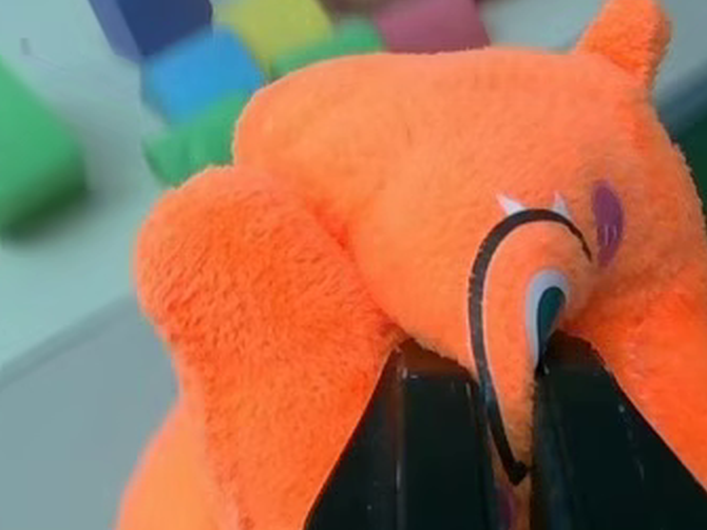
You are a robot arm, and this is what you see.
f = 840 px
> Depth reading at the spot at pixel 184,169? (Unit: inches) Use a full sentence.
Relative to the camera, the spot at pixel 184,169 sits at a depth of 13.6 inches.
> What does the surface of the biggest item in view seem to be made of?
Soft, fuzzy plush fabric
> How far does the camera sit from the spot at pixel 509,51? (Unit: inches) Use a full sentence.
The range from the camera to the spot at pixel 509,51 is 4.6 inches.
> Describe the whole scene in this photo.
A bright orange, fuzzy stuffed toy fills much of the view, with a cartoon-like eye and a curved black line on it, and dark gripper fingers are at the bottom edge. Behind it, blurry blocks in colours such as green, blue, yellow and dark pink sit on a pale surface.
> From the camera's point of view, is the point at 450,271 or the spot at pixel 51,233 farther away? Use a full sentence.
Between the spot at pixel 51,233 and the point at 450,271, the one lying at greater depth is the spot at pixel 51,233.
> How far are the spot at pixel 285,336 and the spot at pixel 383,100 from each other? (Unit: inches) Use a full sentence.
The spot at pixel 285,336 and the spot at pixel 383,100 sit about 1.3 inches from each other.
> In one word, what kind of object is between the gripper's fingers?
Plush
